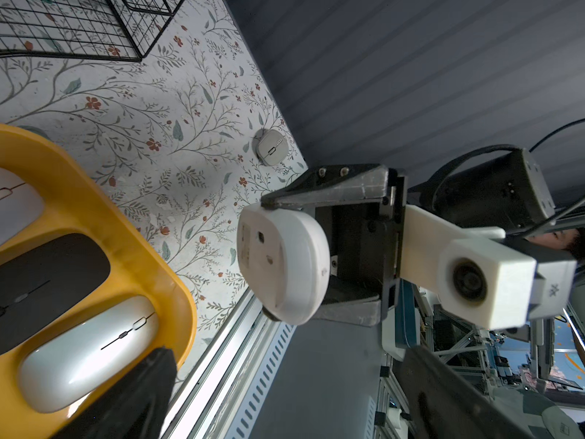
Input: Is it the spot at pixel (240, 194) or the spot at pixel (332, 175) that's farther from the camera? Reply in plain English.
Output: The spot at pixel (240, 194), I'd say.
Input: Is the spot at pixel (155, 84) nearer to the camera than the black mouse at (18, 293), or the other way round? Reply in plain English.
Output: the black mouse at (18, 293)
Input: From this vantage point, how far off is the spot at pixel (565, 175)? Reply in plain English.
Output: The camera is 53.5 cm from the spot at pixel (565, 175).
